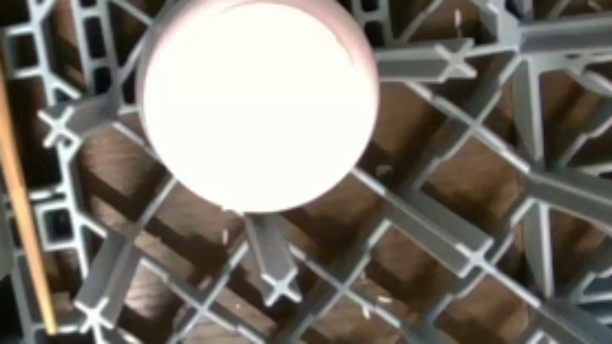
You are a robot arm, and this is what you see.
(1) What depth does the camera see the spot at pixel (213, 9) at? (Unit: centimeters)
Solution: 17.1 centimeters
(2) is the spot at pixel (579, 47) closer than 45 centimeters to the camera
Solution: yes
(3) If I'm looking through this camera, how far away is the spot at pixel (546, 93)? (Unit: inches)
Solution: 11.3 inches
